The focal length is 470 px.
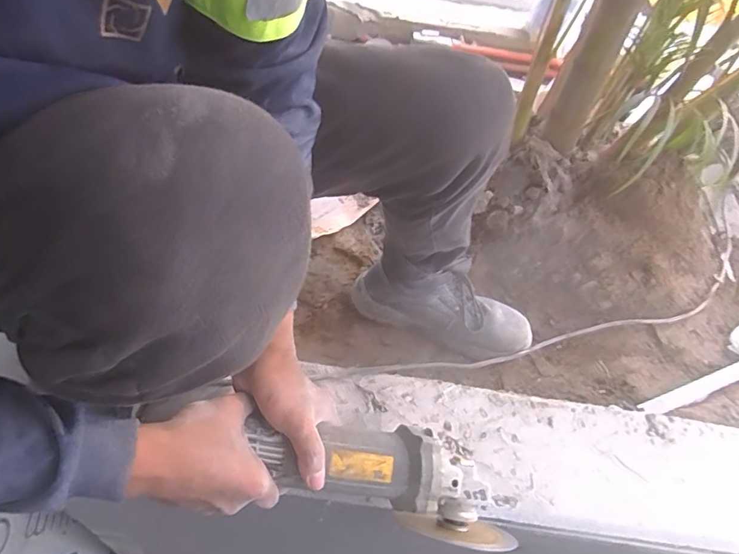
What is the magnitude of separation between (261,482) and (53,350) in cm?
22.9

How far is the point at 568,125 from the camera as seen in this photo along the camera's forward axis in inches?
37.12

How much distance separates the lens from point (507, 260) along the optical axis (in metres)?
0.932

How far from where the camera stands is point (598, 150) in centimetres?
111.0

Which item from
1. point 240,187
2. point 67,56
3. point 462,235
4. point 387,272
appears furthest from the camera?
point 387,272

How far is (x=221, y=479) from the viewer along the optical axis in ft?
1.125

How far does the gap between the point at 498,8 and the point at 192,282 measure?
1.758 meters

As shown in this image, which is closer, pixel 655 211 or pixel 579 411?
pixel 579 411

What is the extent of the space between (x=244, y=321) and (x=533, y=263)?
82.0cm

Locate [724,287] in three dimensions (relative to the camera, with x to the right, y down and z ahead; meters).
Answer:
(0.768, 0.024, 1.124)

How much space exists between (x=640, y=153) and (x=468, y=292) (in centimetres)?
49.1

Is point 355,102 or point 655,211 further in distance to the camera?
point 655,211

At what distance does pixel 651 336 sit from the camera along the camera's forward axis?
3.052 ft

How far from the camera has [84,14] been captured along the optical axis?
0.662 ft

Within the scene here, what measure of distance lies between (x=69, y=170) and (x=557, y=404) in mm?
655

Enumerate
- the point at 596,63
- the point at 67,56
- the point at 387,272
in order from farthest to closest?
the point at 596,63 > the point at 387,272 > the point at 67,56

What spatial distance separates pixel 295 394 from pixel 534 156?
2.466ft

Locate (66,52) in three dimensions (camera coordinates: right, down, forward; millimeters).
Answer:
(-144, -107, 205)

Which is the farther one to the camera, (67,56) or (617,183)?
(617,183)

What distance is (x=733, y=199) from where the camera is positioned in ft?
4.256

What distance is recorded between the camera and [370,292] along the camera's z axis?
2.578 feet

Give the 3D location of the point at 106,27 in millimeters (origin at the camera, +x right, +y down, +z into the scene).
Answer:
(-130, -123, 215)

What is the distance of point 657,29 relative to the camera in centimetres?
88.4
